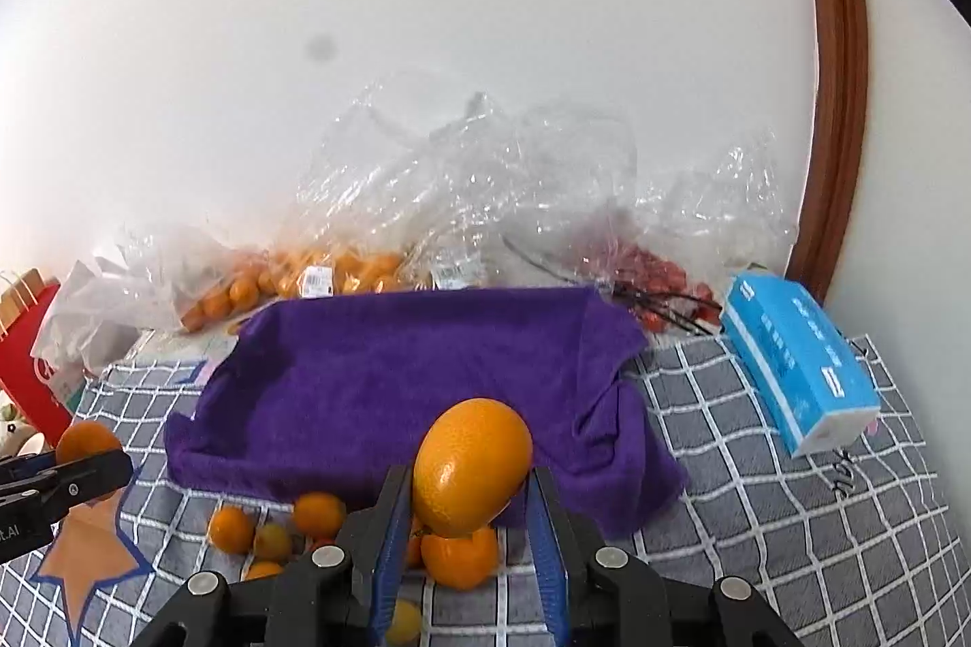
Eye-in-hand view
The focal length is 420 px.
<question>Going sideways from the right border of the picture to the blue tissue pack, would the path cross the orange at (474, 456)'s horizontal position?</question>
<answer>No</answer>
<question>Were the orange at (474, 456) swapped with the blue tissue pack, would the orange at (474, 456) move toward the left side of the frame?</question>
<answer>No</answer>
